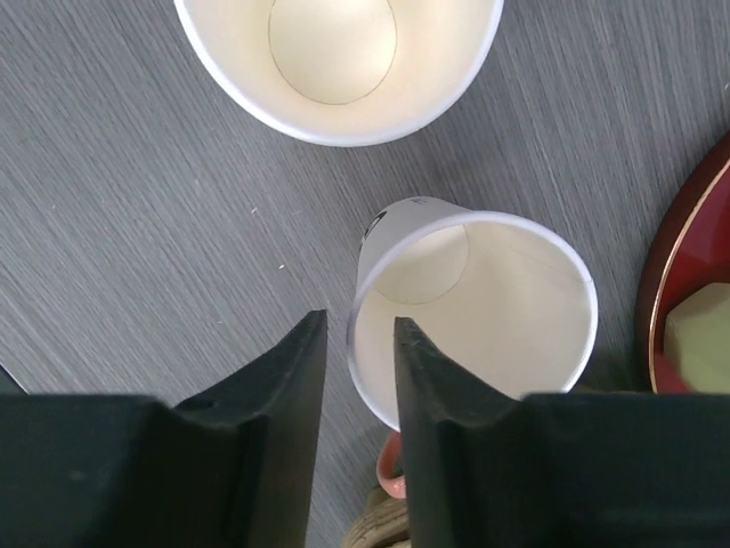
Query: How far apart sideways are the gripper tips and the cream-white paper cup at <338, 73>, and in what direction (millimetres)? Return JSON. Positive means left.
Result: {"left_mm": 12}
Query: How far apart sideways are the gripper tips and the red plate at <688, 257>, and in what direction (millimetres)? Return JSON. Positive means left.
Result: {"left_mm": -195}
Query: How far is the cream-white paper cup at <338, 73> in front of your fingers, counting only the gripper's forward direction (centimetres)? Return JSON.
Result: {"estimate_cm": 13.2}
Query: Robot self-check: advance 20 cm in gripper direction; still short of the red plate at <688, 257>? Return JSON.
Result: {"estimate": false}
